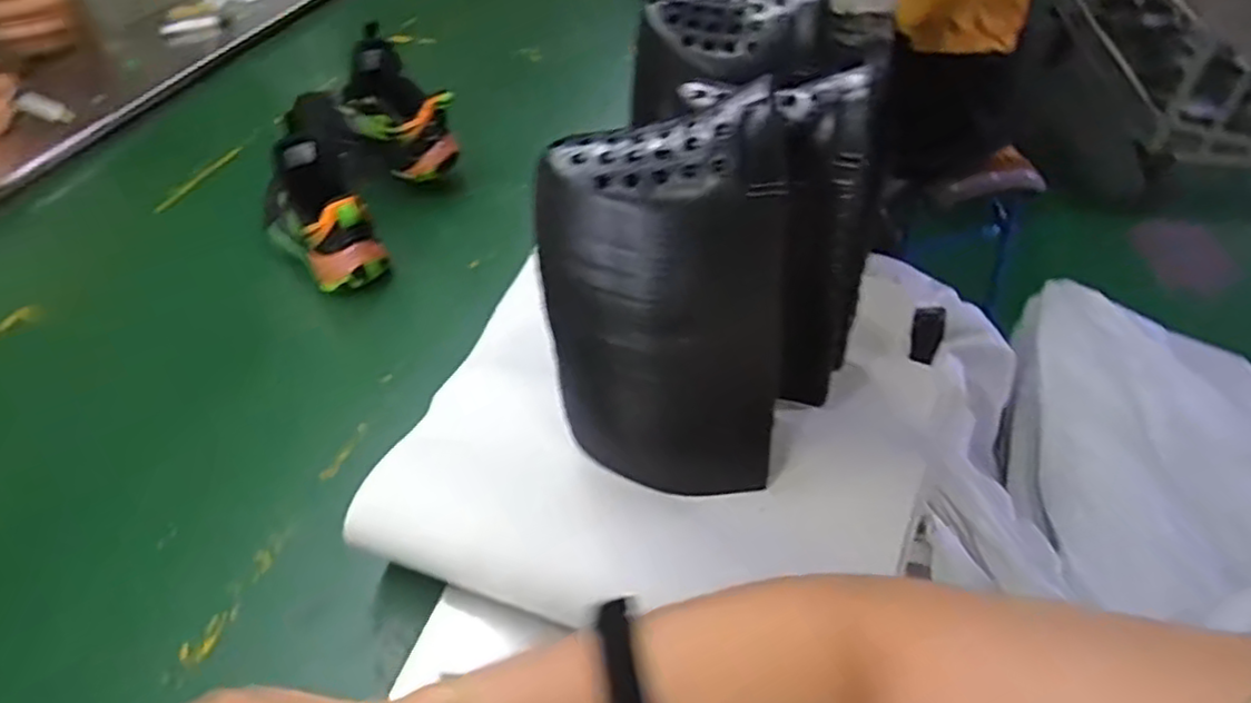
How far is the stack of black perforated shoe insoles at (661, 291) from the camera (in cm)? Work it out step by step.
Endpoints: (744, 86), (744, 492)
True size ≈ 26.5 cm
Size in the image = 492 - 86 = 406 px
Focal length ≈ 740 px
Depth = focal length * true size / size in the image = 740 * 26.5 / 406 = 48.3 cm
